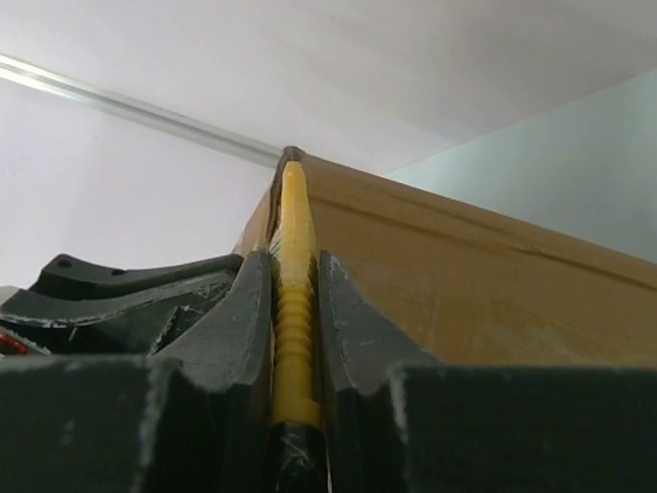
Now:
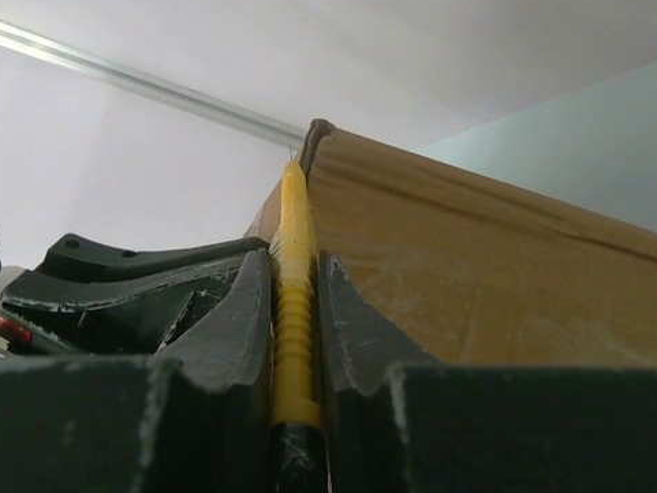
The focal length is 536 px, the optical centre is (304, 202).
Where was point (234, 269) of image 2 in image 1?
[215, 285]
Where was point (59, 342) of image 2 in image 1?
[51, 356]
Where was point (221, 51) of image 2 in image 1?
[207, 78]
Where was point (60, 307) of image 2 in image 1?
[53, 324]
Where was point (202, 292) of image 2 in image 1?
[185, 307]
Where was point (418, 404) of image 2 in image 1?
on the gripper
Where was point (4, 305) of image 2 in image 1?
[0, 322]
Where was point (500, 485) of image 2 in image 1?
on the gripper
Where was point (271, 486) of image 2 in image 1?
on the gripper
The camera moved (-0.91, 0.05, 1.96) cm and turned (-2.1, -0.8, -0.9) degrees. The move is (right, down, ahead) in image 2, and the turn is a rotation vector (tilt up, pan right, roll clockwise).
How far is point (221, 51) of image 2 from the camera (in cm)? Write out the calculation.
Match in image 1: (207, 78)
Lens distortion: small
Without the rotation = (207, 78) rotated by (2.1, 0.8, 0.9) degrees = (216, 56)
Disparity in x = 216 - 221 = -5 px, too small to triangulate
Depth ≈ 59.5 cm
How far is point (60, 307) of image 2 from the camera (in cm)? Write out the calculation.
Match in image 1: (53, 324)
Lens distortion: small
Without the rotation = (53, 324) rotated by (2.1, 0.8, 0.9) degrees = (62, 299)
Disparity in y = 299 - 307 = -8 px, too small to triangulate
Depth ≈ 25.3 cm
